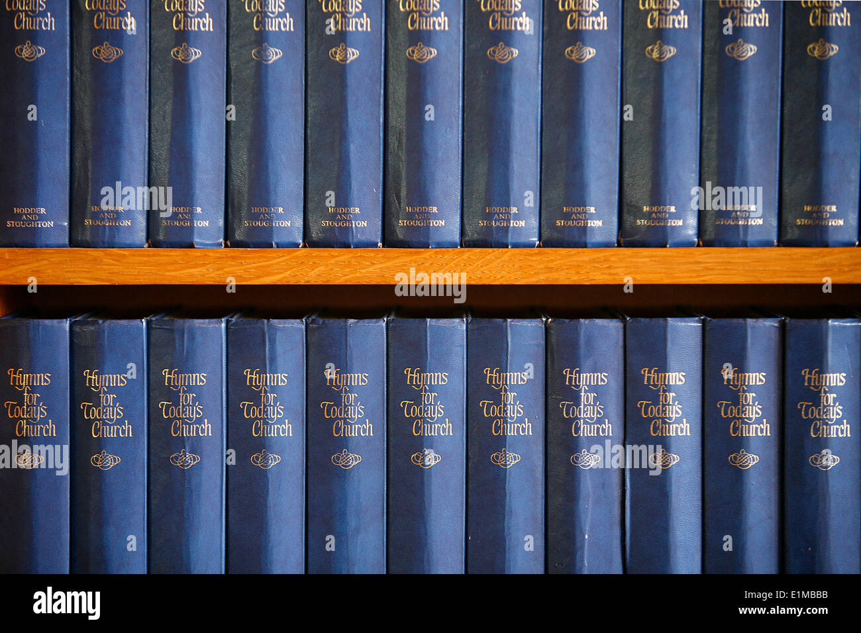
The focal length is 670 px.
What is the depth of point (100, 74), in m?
0.432
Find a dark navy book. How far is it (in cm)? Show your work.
Position in the image: (426, 444)
Edges: (426, 572), (428, 318)
Size in pixels = √((428 - 426)² + (572 - 318)²) = 254 px
Real size ≈ 16.7 cm
Depth = focal length × real size / size in pixels = 670 × 16.7 / 254 = 44.1 cm
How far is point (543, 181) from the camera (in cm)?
43.9
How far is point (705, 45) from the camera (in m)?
0.437
